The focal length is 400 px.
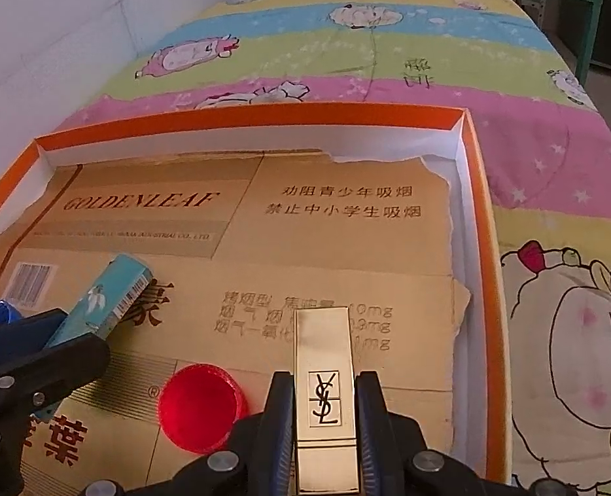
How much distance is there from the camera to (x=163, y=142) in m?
0.24

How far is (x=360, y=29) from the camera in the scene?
0.38 meters

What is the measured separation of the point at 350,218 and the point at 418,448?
0.400 feet

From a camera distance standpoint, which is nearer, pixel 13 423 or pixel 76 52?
pixel 13 423

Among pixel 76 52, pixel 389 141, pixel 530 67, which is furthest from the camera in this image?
pixel 76 52

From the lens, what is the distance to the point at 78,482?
11.9 centimetres

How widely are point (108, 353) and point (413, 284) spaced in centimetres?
12.4

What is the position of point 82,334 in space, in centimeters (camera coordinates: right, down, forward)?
(-9.1, 3.3, 14.3)

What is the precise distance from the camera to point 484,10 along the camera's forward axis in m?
0.42

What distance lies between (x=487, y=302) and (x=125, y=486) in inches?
5.74

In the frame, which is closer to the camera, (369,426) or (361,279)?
(369,426)

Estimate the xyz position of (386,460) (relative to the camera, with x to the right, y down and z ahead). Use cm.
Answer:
(1.6, 4.3, 7.3)

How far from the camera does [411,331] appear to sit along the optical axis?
14.2cm

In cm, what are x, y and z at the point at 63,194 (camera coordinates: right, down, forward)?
(-17.1, -4.1, 24.6)

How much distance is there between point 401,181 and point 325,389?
123mm

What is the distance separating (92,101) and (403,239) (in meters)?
0.37

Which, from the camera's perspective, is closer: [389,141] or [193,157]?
[389,141]

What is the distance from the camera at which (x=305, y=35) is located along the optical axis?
0.38 meters

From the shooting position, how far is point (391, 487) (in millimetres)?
66

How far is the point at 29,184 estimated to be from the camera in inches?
9.82

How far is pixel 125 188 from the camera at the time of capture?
0.23 m

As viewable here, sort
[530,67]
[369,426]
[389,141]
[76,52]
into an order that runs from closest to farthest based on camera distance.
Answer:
[369,426]
[389,141]
[530,67]
[76,52]

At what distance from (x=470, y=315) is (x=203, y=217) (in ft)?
0.44
